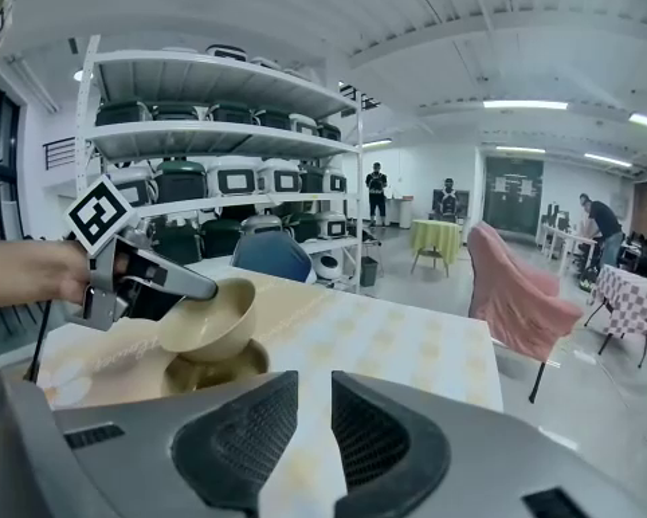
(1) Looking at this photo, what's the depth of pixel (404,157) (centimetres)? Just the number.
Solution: 478.5
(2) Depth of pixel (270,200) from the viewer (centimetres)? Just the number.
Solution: 126.5
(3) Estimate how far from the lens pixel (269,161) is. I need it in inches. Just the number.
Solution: 50.5
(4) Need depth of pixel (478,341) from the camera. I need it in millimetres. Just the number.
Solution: 274
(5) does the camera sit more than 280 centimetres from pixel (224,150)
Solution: no
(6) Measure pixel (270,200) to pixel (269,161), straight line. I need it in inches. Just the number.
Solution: 11.2
